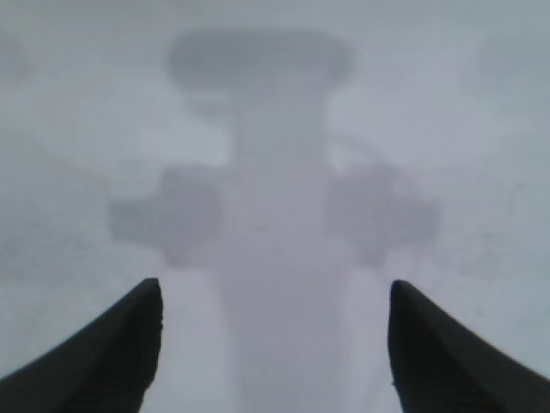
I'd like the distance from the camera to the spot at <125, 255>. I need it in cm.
approx. 22.1 cm

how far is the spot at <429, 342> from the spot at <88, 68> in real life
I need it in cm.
approx. 18.6 cm

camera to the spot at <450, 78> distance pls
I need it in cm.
approx. 20.7 cm

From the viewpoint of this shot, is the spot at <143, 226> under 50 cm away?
yes

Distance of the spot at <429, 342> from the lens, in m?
approx. 0.095 m

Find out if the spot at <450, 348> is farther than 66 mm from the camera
yes

